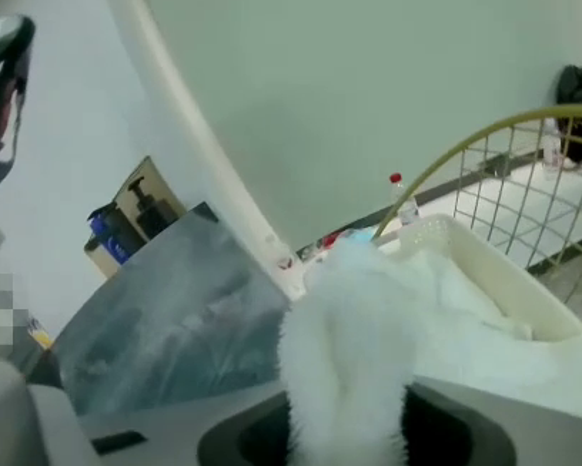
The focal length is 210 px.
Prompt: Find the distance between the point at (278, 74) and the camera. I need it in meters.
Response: About 0.596 meters.

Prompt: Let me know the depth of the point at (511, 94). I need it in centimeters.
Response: It's about 45.8 centimeters away.

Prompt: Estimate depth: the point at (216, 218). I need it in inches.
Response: Approximately 22.4 inches.

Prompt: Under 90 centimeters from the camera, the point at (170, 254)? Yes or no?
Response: yes

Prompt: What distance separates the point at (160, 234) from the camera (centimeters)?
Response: Roughly 41.9 centimeters from the viewpoint.

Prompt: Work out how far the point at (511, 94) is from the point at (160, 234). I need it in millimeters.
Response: About 1136 millimeters apart.

